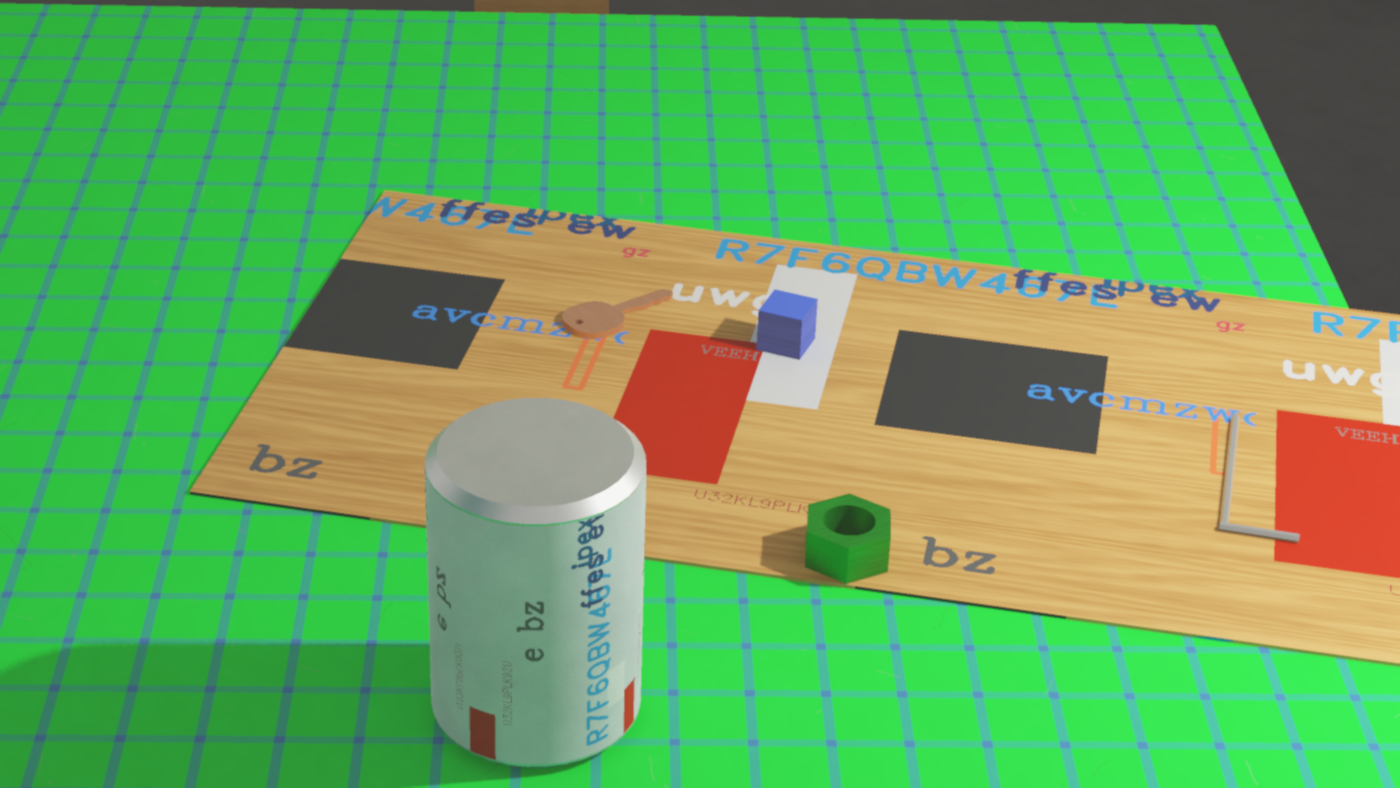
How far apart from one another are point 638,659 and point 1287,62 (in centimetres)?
278.9

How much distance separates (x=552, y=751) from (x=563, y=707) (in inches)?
0.75

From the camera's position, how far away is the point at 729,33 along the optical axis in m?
1.423

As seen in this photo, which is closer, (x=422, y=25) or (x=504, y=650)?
(x=504, y=650)

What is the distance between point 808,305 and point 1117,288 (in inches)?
6.20

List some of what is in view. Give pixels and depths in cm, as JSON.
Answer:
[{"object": "nut", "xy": [848, 538], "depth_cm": 99.1}, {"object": "block", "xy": [787, 324], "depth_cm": 112.6}]

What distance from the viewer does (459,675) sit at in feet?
2.908

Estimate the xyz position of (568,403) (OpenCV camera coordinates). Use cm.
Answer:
(-4.5, 0.3, 89.6)

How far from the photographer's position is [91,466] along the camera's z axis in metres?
1.049

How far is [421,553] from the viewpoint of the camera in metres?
1.006

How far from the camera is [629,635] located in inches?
35.07

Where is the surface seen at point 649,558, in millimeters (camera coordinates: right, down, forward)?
(-20, 64, 1007)

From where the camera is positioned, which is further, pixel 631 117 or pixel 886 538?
pixel 631 117

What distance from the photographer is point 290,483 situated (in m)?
1.041

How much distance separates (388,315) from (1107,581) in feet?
1.142

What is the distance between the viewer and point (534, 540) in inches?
33.27

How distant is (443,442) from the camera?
34.37 inches

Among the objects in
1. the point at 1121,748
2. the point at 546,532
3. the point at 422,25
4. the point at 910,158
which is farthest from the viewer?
the point at 422,25
